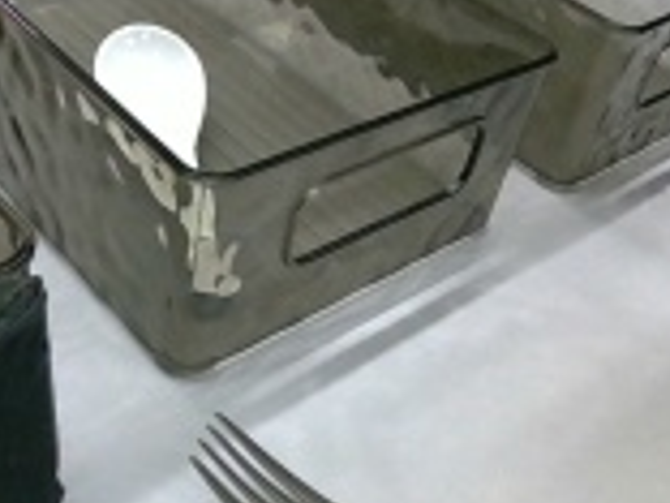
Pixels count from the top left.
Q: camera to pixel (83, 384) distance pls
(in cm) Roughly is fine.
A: Roughly 27 cm from the viewpoint.
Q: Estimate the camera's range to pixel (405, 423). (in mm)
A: Somewhere near 282 mm.
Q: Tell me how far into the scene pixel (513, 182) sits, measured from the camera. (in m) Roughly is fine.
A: Looks like 0.39 m.
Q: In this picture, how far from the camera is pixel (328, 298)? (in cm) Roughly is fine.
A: Pixel (328, 298) sits about 31 cm away.
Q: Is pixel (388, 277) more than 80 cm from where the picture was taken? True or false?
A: false
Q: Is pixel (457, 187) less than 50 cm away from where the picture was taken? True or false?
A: true
